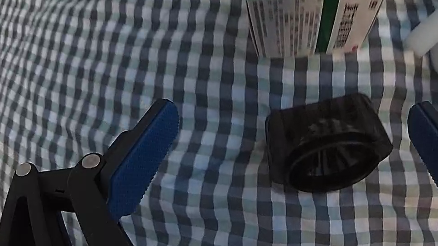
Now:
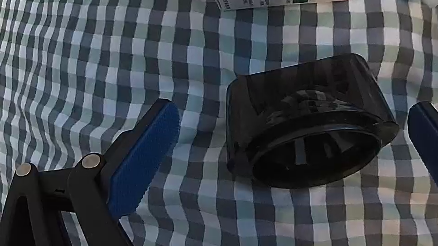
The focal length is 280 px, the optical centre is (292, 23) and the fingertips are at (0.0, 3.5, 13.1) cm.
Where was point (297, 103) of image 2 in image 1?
[320, 128]
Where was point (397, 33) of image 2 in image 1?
[394, 76]
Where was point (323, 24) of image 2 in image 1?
[337, 70]
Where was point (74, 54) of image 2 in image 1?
[128, 88]
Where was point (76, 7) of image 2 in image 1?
[128, 48]
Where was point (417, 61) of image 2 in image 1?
[410, 97]
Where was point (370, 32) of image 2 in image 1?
[373, 76]
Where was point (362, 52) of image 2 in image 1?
[366, 91]
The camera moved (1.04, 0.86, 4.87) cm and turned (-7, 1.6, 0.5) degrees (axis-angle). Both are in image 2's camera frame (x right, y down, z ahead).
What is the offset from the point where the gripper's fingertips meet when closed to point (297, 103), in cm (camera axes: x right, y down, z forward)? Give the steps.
Same point in image 1: (320, 128)
Lens distortion: too large to triangulate
Depth: about 9.9 cm
Right of the camera = (x - centre x) * depth / focal length = (297 - 292) * 9.9 / 280 = 0.2 cm
Down from the camera = (y - centre y) * depth / focal length = (103 - 23) * 9.9 / 280 = 2.8 cm
From the fingertips = (right, down, depth) - fingertips = (0.2, 2.8, 9.9) - (0.0, 3.5, 13.1) = (0.2, -0.7, -3.2) cm
Between the fingers? maybe
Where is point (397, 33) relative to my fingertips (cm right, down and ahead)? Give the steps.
Same point in image 1: (394, 76)
Lens distortion: too large to triangulate
Depth: about 14.7 cm
Right of the camera: about 5.8 cm
Down from the camera: about 0.5 cm
From the fingertips = (right, down, depth) - fingertips = (5.8, 0.5, 14.7) - (0.0, 3.5, 13.1) = (5.8, -3.0, 1.6) cm
Between the fingers? no
